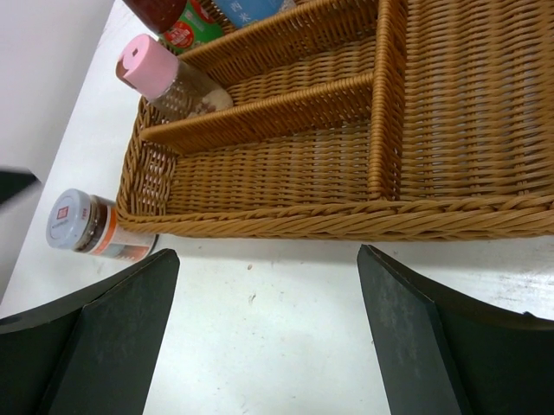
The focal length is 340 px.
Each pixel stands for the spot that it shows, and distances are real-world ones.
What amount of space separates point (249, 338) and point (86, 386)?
8.64 inches

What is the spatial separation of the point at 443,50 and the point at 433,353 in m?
0.246

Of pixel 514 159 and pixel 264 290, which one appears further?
pixel 264 290

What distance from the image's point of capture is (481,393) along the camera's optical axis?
6.3cm

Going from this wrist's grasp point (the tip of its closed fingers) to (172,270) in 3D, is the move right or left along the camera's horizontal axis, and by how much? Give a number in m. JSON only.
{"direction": "left", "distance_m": 0.039}

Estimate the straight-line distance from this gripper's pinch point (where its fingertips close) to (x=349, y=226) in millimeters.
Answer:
69

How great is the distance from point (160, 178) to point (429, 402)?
0.350m

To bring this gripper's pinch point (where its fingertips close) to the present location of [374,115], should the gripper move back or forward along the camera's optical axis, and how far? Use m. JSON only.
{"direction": "forward", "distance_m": 0.057}

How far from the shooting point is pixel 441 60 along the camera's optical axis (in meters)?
0.250

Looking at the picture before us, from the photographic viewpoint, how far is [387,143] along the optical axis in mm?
210

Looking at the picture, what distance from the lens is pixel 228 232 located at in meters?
0.254

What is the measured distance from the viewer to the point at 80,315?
78 millimetres

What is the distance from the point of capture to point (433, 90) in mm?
248

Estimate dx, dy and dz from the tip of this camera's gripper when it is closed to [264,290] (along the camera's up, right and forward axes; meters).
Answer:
(-0.050, -0.007, 0.143)

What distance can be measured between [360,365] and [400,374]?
0.146 meters

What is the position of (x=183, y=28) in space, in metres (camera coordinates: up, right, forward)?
(0.181, -0.094, 0.335)

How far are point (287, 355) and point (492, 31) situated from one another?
0.278 m

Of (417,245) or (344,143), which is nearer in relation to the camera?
(417,245)

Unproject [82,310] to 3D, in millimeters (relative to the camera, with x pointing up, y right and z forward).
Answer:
(-24, -47, 81)

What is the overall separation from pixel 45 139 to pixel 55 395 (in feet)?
2.525

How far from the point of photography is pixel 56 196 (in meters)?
0.586

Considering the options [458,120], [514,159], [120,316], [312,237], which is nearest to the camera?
[120,316]

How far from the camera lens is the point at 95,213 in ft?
1.090

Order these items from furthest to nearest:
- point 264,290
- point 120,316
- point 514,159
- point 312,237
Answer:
point 264,290, point 312,237, point 514,159, point 120,316

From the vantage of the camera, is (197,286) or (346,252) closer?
(346,252)

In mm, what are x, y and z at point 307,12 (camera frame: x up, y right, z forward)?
(163, 24, 278)

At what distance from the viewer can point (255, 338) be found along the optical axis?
283 millimetres
